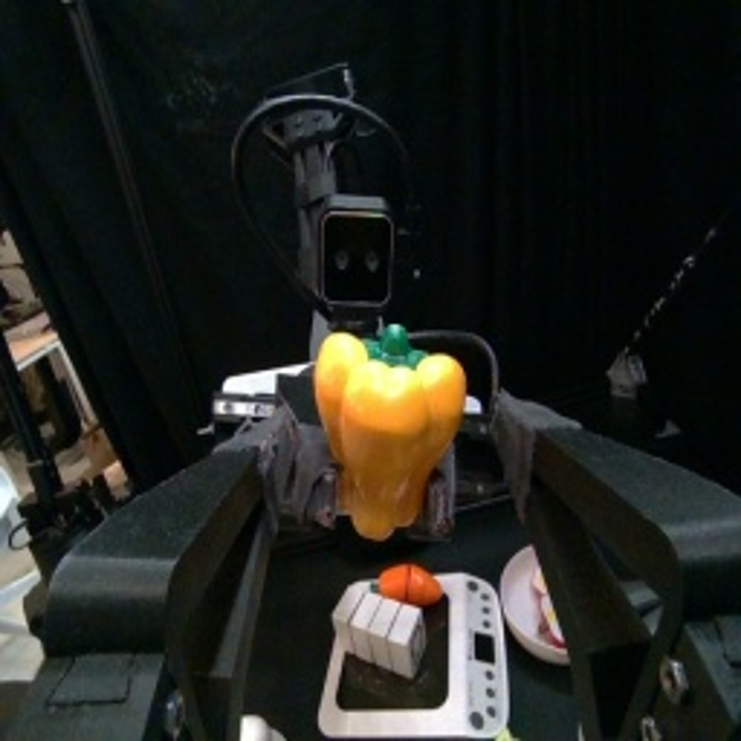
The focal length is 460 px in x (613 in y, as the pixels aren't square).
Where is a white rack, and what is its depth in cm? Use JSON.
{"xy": [412, 664], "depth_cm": 45.4}
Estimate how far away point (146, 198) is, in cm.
72.9
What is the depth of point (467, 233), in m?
0.739
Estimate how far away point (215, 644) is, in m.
0.103
